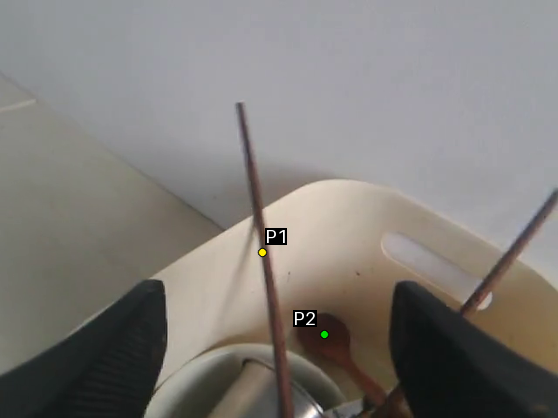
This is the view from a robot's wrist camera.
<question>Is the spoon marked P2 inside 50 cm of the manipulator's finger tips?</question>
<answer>Yes.</answer>
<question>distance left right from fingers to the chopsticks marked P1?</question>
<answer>I'd say 0.7 cm left.</answer>
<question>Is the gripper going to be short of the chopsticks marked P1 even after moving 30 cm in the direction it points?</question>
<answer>No.</answer>
